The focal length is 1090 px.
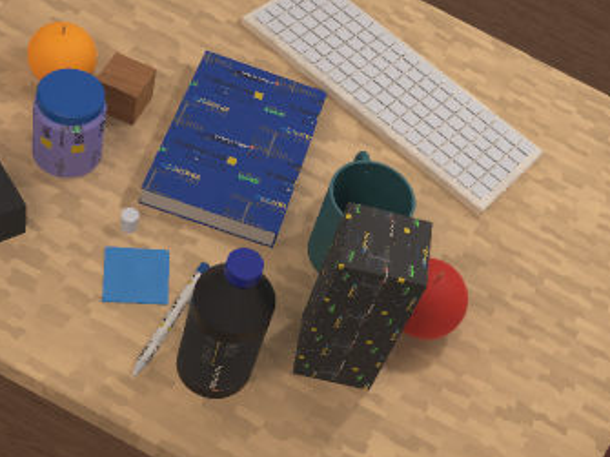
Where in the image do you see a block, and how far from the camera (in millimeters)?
(126, 88), 1116 millimeters

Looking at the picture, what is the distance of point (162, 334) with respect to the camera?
1.006 m

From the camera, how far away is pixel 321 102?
118.9 centimetres

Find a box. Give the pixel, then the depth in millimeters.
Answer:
[363,295], 902 millimeters

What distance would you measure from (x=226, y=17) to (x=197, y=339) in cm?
48.2

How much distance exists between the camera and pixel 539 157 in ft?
4.061

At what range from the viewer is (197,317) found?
906mm

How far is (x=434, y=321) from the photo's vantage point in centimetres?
102.2

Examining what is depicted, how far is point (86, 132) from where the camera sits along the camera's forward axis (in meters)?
1.038

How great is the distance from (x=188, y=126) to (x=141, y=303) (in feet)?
0.667

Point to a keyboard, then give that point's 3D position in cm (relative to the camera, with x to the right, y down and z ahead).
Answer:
[396, 91], at (10.3, -15.5, 123.5)

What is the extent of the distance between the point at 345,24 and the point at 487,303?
1.268 ft

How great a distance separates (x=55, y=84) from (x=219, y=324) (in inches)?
11.90

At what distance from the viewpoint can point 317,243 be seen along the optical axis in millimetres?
1071

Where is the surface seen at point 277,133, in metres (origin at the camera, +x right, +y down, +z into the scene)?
(-0.029, -0.100, 1.150)

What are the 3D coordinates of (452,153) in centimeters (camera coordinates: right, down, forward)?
(16.3, -8.3, 119.8)

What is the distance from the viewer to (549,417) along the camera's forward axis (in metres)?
1.051
